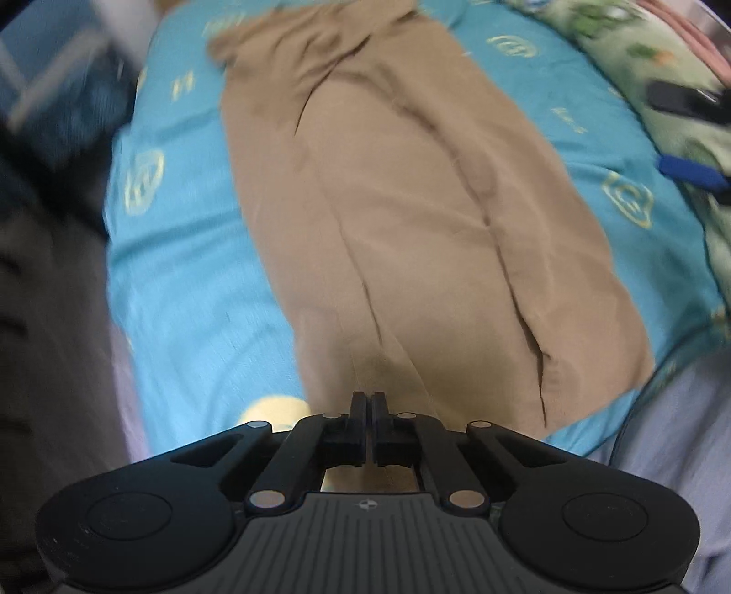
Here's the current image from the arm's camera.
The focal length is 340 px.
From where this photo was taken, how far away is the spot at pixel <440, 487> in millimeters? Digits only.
64
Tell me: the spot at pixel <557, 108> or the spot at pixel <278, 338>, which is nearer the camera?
spot at pixel <278, 338>
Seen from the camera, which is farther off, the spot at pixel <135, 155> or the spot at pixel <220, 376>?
spot at pixel <135, 155>
